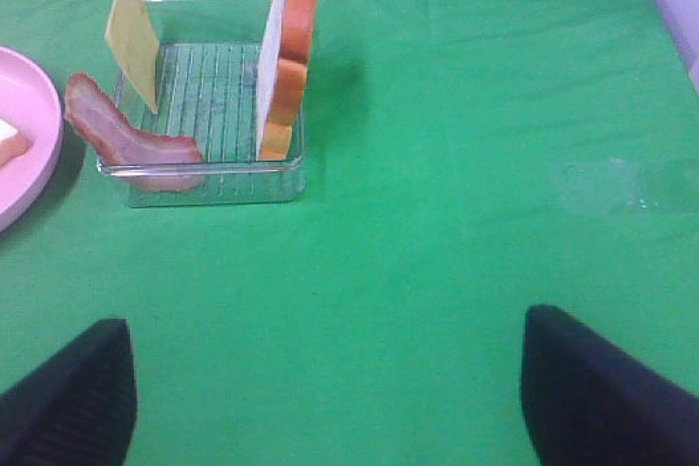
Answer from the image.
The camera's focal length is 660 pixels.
(1) After a left-right flip of the picture, where would the bread at (x=287, y=40) sit relative to the bacon strip at (x=92, y=113): left or right?
Solution: left
(2) Would it be false to say the bread at (x=287, y=40) is to the right of the bacon strip at (x=92, y=113) from the camera's view?
Solution: no
